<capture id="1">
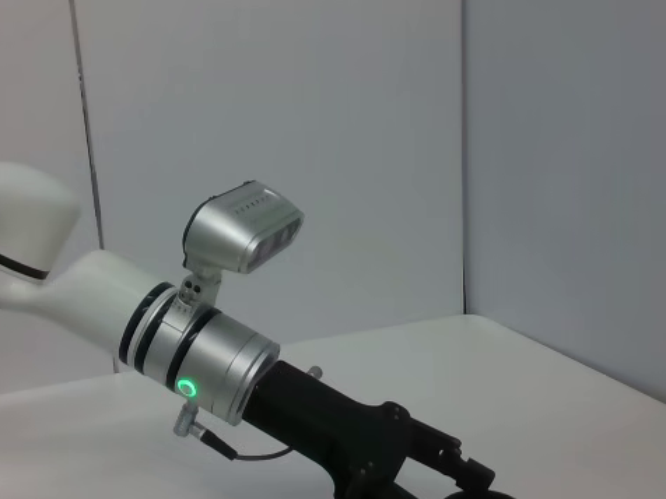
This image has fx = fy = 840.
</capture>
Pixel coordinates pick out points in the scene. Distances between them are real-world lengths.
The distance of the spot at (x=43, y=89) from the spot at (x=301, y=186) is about 26.7 cm.
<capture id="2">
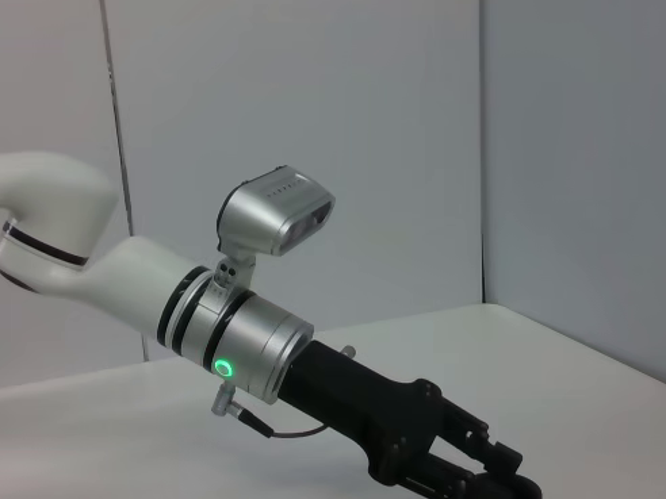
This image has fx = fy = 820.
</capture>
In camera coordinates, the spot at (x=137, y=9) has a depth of 76.1 cm.
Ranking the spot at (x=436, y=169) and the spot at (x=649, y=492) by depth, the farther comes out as the spot at (x=436, y=169).
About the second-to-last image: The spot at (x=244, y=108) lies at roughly 82.8 cm from the camera.
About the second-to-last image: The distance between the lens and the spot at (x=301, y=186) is 87.1 cm.
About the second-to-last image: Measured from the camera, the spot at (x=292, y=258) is 88.5 cm away.
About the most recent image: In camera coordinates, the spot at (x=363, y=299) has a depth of 92.0 cm.
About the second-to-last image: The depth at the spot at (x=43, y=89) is 75.2 cm.
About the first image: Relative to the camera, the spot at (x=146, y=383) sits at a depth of 80.7 cm.
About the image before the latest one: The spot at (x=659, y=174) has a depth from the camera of 68.7 cm.
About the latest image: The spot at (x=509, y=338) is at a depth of 85.5 cm.
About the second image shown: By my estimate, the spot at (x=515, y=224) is 90.4 cm from the camera.
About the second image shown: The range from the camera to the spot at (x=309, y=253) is 88.3 cm.
